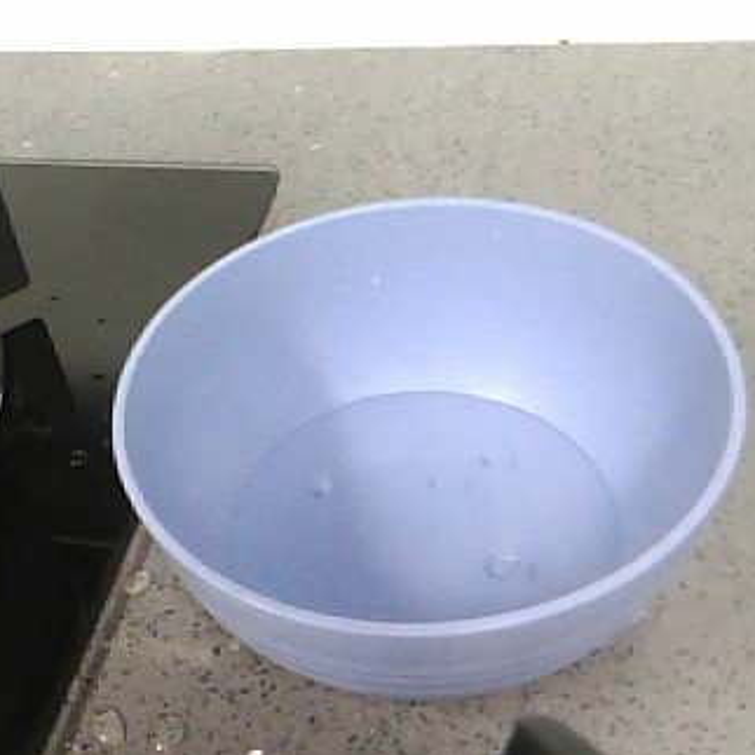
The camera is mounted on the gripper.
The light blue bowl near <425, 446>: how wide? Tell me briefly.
138 mm, roughly.
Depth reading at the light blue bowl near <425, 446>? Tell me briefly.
It's roughly 344 mm from the lens.
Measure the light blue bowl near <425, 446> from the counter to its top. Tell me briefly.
It stands 74 mm high.
